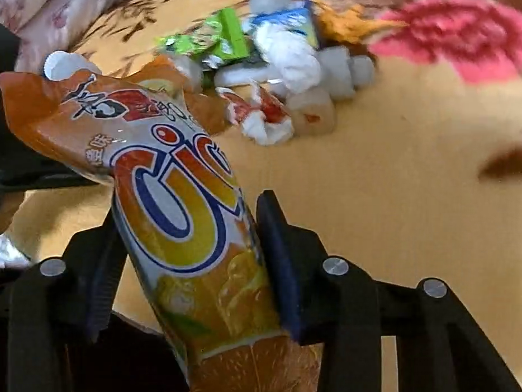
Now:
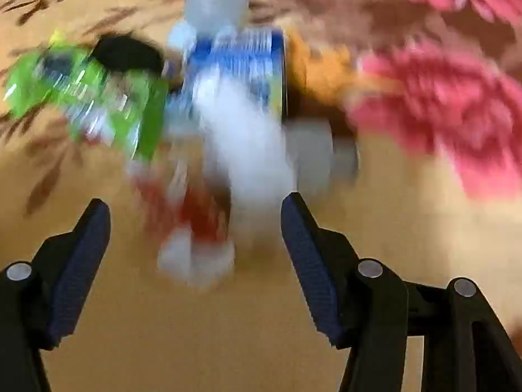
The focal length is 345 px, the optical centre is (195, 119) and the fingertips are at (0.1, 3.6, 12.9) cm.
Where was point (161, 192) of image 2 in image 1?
[242, 98]
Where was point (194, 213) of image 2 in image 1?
[264, 107]
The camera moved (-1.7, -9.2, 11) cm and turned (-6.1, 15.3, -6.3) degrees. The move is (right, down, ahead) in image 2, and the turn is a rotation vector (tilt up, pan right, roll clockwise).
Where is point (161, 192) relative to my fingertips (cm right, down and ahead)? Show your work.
Same point in image 1: (242, 98)
Lens distortion: small
Without the rotation = (242, 98) rotated by (6.1, -15.3, 6.3) degrees = (154, 61)
Shift in y = 61 - 192 = -131 px
Pixels from centre = 61 - 119 = -58 px
Depth = (focal length · move down - pixels from centre · move ahead) / shift = (345 · (-9.2) - (-58) · 11) / (-131) = (-3174 - (-638)) / (-131) = -2536 / (-131) = 19.4 cm
Right of the camera ≈ -2.0 cm
Down from the camera ≈ 4.2 cm
Offset = (right, down, depth) - fingertips = (-2.0, 4.2, 19.4) - (0.1, 3.6, 12.9) = (-2.1, 0.6, 6.5) cm
Is that point where the fingertips would close? no
